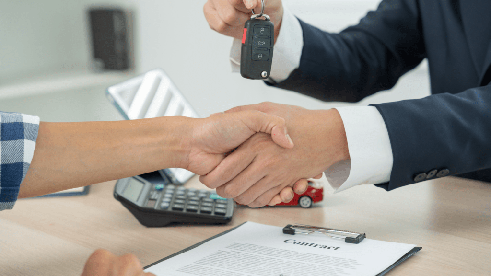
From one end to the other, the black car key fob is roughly 90 millimetres.
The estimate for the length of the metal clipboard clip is 98 millimetres.
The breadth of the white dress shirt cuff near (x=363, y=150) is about 58 millimetres.
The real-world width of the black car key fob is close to 42 millimetres.
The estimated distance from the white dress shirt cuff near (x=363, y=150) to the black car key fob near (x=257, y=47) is 196 millimetres.
